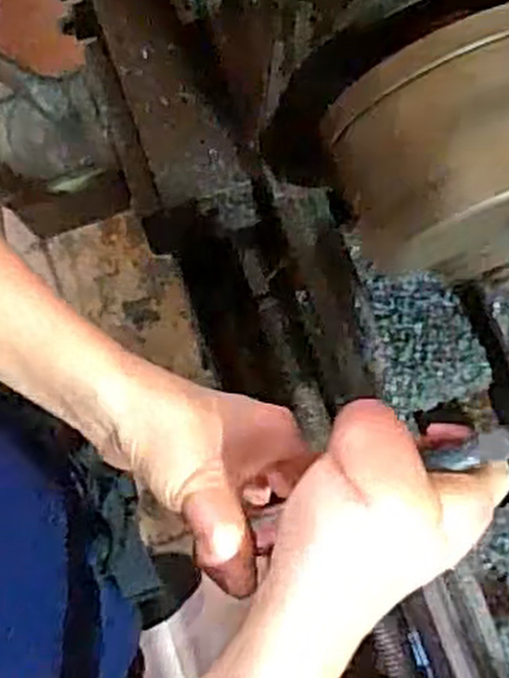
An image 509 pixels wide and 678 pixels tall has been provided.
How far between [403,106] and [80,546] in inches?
11.45

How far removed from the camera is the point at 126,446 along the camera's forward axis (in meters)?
0.39

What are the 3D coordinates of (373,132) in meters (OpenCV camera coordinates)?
(0.047, -0.084, 0.347)

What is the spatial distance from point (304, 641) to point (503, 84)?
0.716 ft

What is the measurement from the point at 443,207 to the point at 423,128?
0.03 m

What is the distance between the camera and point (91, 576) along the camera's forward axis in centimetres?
48.2

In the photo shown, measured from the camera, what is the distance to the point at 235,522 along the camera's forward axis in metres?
0.36

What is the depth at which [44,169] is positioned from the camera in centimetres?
56.9

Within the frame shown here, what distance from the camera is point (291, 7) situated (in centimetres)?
32.7

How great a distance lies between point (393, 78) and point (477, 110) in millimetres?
35

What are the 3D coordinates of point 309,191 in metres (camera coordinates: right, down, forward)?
(0.031, -0.086, 0.499)

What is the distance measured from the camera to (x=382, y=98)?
0.34 metres

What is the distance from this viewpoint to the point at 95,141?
1.873 feet

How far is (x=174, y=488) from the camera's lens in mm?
375

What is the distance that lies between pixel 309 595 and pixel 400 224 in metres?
0.15

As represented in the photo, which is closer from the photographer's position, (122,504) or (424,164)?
(424,164)

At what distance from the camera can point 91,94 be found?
0.57 meters

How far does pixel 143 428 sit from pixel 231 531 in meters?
0.06

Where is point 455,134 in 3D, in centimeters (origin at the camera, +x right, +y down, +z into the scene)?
(7.6, -7.8, 32.7)
